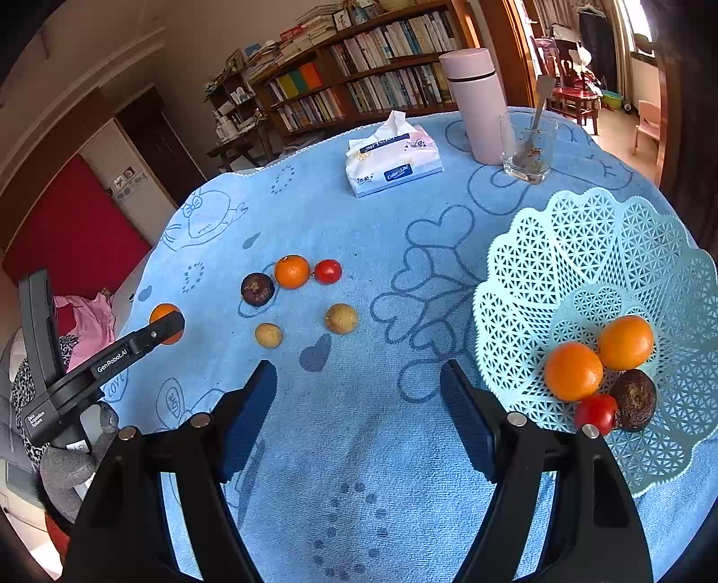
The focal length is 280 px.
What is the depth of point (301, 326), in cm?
26.8
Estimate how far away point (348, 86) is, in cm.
126.1
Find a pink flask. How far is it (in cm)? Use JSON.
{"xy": [476, 106], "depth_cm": 25.1}
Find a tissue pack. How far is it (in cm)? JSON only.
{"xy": [393, 159], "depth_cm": 32.6}
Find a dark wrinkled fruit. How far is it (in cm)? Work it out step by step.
Pixel: (257, 289)
Edges: (258, 272), (258, 307)
Apparent size = 307 - 272 = 35 px
Actual size: about 4.1 cm
Depth = focal length * actual size / apparent size = 280 * 4.1 / 35 = 32.8 cm
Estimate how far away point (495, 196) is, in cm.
26.7
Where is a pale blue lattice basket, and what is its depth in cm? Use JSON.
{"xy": [584, 251], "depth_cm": 16.8}
